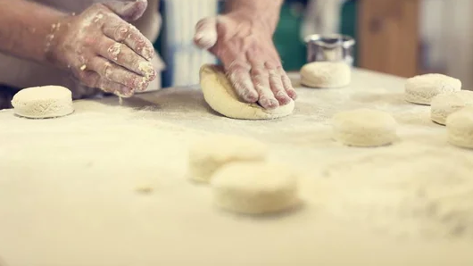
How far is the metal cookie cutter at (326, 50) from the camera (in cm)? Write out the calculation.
Opposite edges: (304, 40), (355, 44)
Physical size across the view ≈ 11.2 cm
Size in the image = √((355 - 304)² + (44 - 40)²) = 51 px
Focal length ≈ 710 px
Distance from the camera = focal length × physical size / size in the image = 710 × 11.2 / 51 = 155.9 cm
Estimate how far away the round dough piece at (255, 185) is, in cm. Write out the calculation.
Opposite edges: (210, 184), (297, 185)
Physical size across the view ≈ 9.8 cm
Size in the image = √((297 - 210)² + (185 - 184)²) = 87 px
Distance from the camera = focal length × physical size / size in the image = 710 × 9.8 / 87 = 80.0 cm
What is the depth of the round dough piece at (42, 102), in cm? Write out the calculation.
Opposite edges: (11, 104), (72, 98)
Physical size across the view ≈ 10.3 cm
Size in the image = √((72 - 11)² + (104 - 98)²) = 61 px
Distance from the camera = focal length × physical size / size in the image = 710 × 10.3 / 61 = 119.9 cm
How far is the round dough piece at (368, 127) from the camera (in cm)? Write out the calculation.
Opposite edges: (333, 127), (397, 127)
Physical size across the view ≈ 9.2 cm
Size in the image = 397 - 333 = 64 px
Distance from the camera = focal length × physical size / size in the image = 710 × 9.2 / 64 = 102.1 cm
